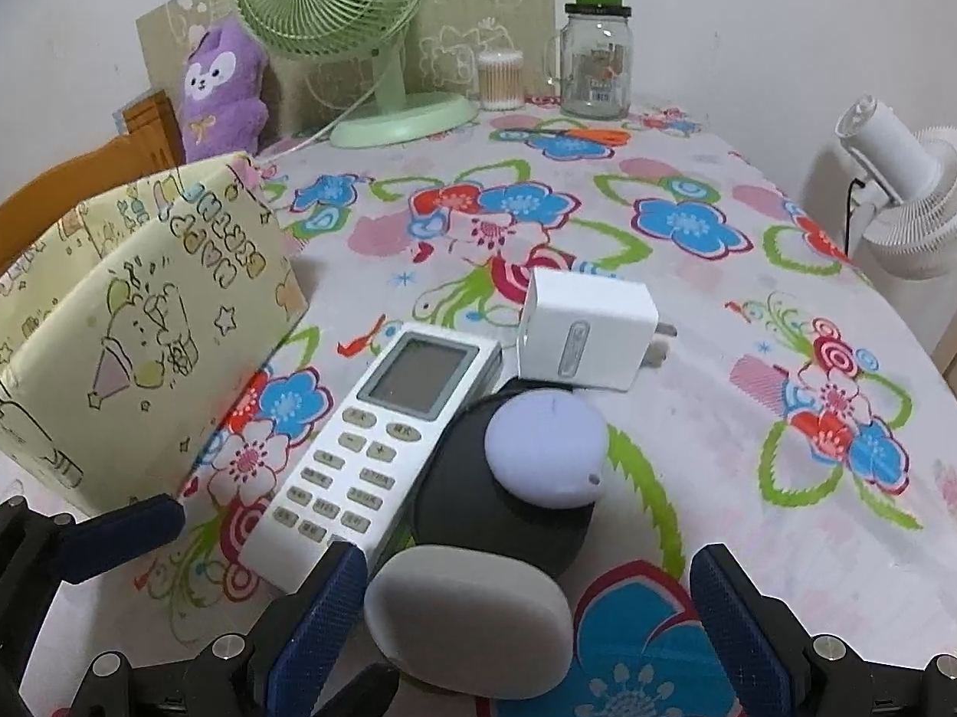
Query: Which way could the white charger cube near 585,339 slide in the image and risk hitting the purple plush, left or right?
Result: Left.
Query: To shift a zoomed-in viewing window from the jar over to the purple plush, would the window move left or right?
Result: Left.
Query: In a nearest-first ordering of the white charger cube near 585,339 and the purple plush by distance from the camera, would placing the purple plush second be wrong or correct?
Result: Correct.
